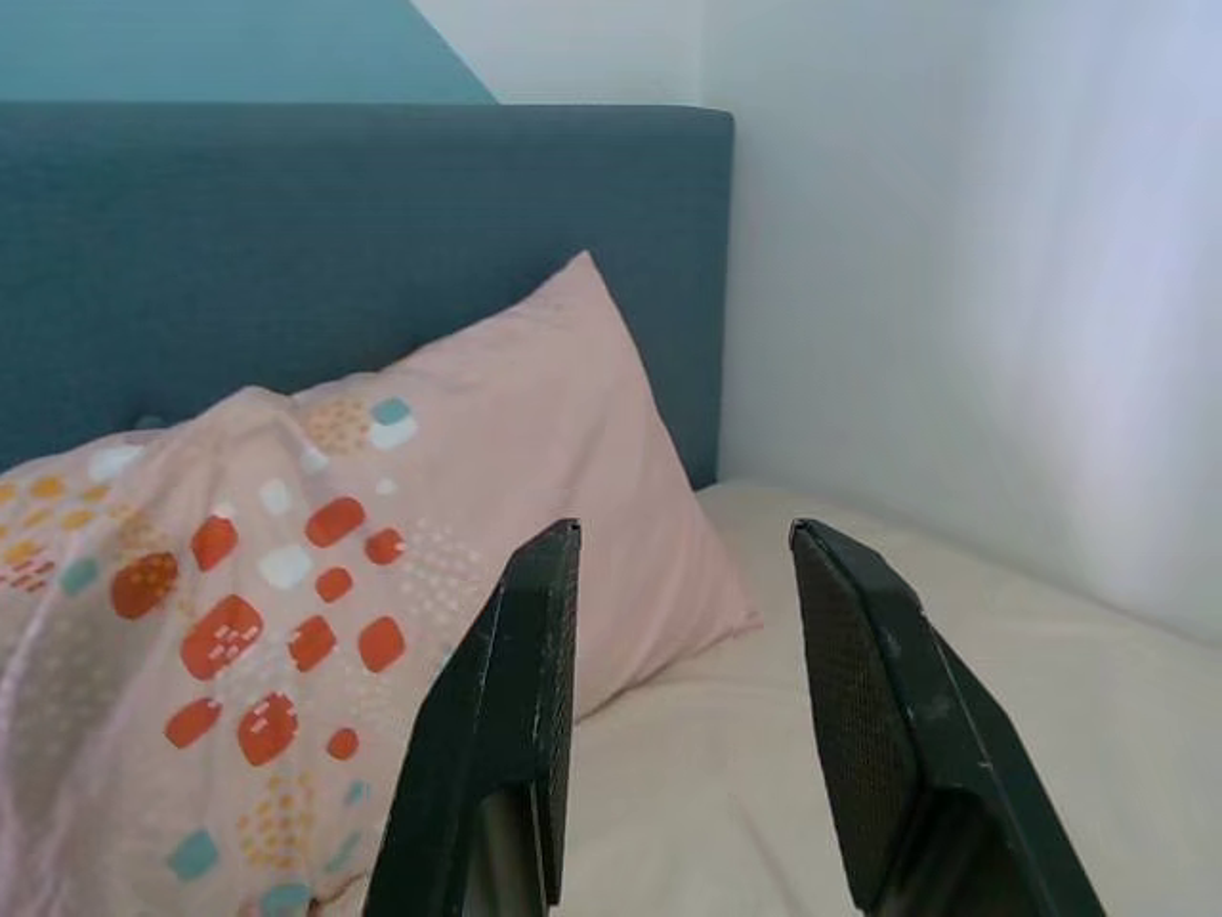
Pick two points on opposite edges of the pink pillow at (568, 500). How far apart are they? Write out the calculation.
True span ≈ 33.3 cm
Endpoints: (474, 325), (657, 666)
Apparent span = √((657 - 474)² + (666 - 325)²) = 387 px
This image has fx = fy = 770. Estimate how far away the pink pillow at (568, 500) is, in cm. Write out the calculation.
Distance = focal length × true span / apparent span = 770 × 33.3 / 387 = 66.3 cm
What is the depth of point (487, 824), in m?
0.066
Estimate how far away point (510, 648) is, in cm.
8.0
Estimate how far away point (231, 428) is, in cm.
48.3
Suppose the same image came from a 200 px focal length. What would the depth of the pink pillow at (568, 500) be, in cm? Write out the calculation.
Distance = focal length × true span / apparent span = 200 × 33.3 / 387 = 17.2 cm
